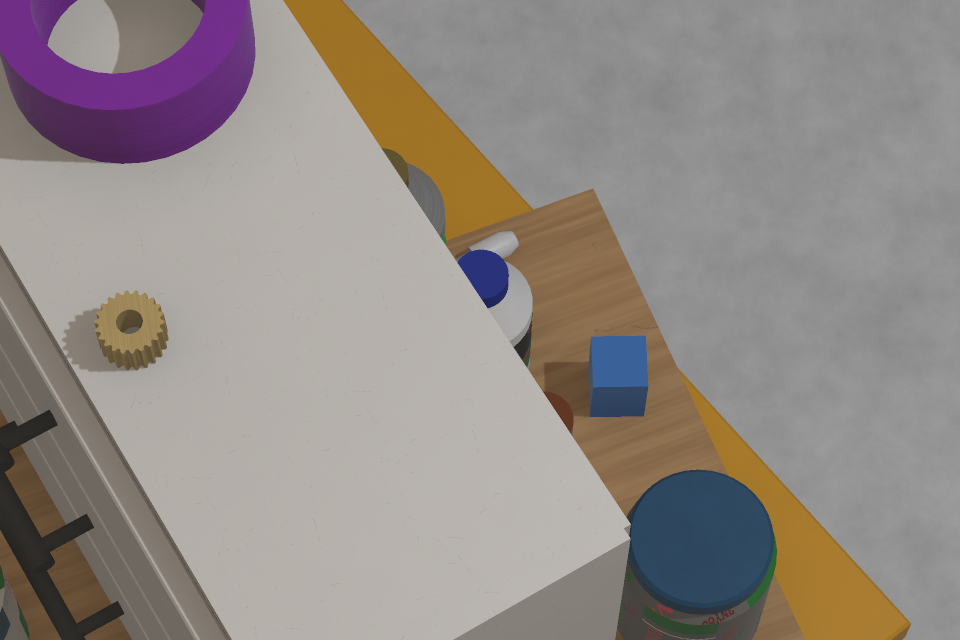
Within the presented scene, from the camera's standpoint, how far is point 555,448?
114.4 centimetres

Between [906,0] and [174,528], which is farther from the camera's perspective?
[906,0]

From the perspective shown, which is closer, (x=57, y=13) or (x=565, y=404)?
(x=57, y=13)

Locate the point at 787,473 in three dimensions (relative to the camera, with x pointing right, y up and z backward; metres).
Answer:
(0.283, -0.141, -2.514)

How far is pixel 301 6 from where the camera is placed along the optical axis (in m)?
1.70

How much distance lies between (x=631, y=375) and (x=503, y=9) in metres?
1.22

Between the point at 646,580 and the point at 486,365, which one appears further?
the point at 646,580

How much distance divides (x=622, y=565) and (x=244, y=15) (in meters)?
0.29

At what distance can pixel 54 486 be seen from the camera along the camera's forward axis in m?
1.47

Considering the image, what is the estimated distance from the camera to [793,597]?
154.0 cm

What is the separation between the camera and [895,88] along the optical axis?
2.69 m

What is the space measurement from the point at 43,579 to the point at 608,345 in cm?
34.4

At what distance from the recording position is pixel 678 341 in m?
2.57

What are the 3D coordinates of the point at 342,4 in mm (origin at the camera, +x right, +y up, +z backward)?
(-86, 197, -1704)

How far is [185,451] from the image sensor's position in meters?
1.14

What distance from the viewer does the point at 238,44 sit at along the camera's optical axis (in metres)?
1.18

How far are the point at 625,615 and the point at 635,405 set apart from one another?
0.14m

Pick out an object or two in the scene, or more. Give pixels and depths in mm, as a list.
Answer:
- jar [697,560]: 1431 mm
